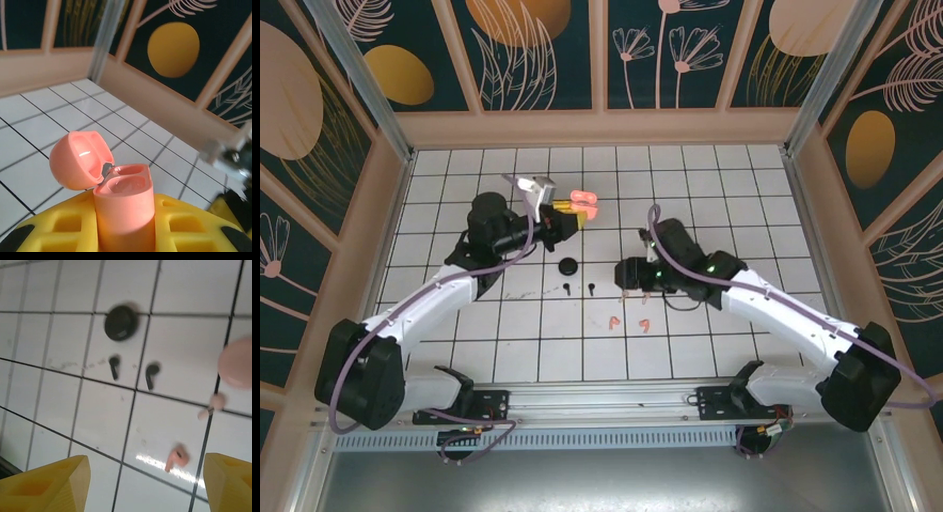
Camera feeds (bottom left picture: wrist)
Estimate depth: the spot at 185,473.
~23.0 cm
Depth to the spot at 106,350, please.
~30.5 cm
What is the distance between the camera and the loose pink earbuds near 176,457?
~22.7 cm
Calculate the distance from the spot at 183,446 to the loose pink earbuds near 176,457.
~1.5 cm
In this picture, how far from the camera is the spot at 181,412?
~23.7 cm
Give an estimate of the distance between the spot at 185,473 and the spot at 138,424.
~8.1 cm
